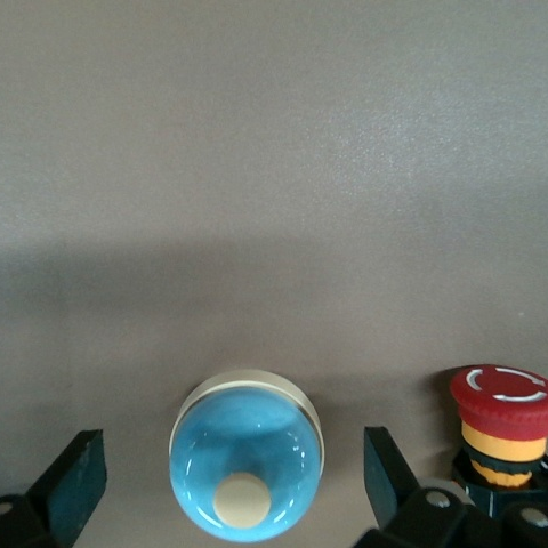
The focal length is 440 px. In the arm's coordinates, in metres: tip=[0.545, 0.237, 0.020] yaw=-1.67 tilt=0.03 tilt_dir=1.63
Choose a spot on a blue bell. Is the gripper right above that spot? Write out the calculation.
Blue bell: at (247, 457)
Going straight down, the gripper lands at: (233, 436)
Error right in the picture ≈ 0.005 m
Error up in the picture ≈ -0.004 m
Picture right, in the arm's axes = (cos(yaw), sin(yaw)) = (cos(-1.67), sin(-1.67)) = (-0.099, -0.995)
Picture up, in the arm's axes = (-sin(yaw), cos(yaw)) = (0.995, -0.099)
Move = error right × picture right + error up × picture up = 0.005 × (-0.099, -0.995) + (-0.004) × (0.995, -0.099) = (-0.004, -0.005) m
Target = tip + move = (0.545, 0.237) + (-0.004, -0.005) = (0.541, 0.232) m
Distance to move = √((-0.004)² + (-0.005)²) = 0.006 m
Lined up (within 0.02 m)? 0.006 < 0.02, so yes
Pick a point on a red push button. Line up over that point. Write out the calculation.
Red push button: at (508, 428)
Going straight down, the gripper lands at: (233, 436)
Error right in the picture ≈ 0.097 m
Error up in the picture ≈ 0.006 m
Picture right, in the arm's axes = (cos(yaw), sin(yaw)) = (cos(-1.67), sin(-1.67)) = (-0.099, -0.995)
Picture up, in the arm's axes = (-sin(yaw), cos(yaw)) = (0.995, -0.099)
Move = error right × picture right + error up × picture up = 0.097 × (-0.099, -0.995) + 0.006 × (0.995, -0.099) = (-0.004, -0.097) m
Target = tip + move = (0.545, 0.237) + (-0.004, -0.097) = (0.541, 0.140) m
Distance to move = √((-0.004)² + (-0.097)²) = 0.097 m
Lined up before moving (within 0.02 m)? 0.097 ≥ 0.02, so no
